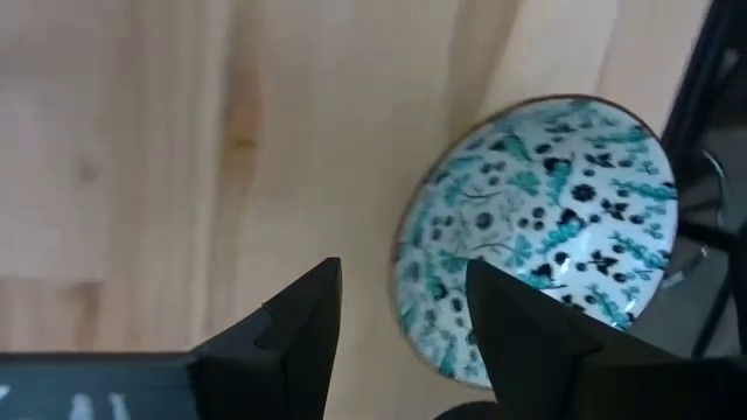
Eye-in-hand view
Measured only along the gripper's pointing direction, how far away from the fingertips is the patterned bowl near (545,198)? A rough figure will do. Roughly 8 centimetres ahead of the tips.
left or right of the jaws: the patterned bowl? Should be right.
